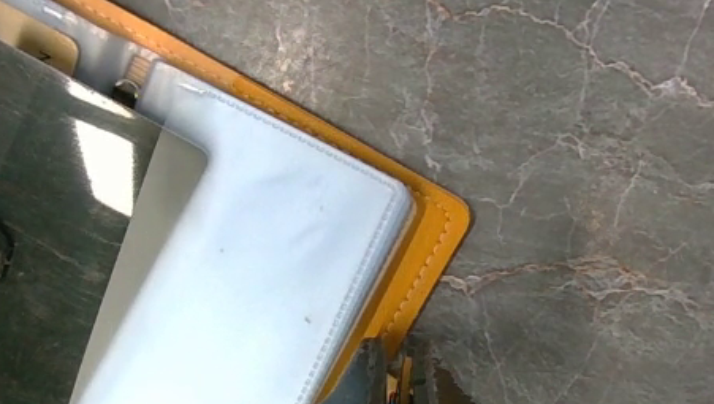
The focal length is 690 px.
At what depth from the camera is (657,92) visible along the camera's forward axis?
0.137 metres

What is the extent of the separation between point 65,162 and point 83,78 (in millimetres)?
20

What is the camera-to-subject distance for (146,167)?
15.3 centimetres

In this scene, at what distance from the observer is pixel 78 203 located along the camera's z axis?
15.4cm

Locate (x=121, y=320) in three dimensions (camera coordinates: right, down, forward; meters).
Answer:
(-0.054, 0.028, 0.160)

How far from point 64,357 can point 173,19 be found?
8.1 cm

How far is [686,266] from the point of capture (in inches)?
5.45

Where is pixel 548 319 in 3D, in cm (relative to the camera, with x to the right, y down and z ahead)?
(4.2, 2.6, 14.5)

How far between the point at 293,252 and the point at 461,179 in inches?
1.55

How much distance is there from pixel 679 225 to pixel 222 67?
103 mm

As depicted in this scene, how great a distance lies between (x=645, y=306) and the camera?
14.1cm

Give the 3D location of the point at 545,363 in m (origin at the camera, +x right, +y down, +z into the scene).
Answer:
(0.042, 0.036, 0.146)

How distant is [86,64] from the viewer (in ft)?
0.520

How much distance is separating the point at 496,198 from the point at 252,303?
5.8cm

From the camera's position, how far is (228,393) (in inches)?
6.17

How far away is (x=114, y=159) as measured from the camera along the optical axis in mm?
152

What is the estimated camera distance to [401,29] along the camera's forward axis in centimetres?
14.6
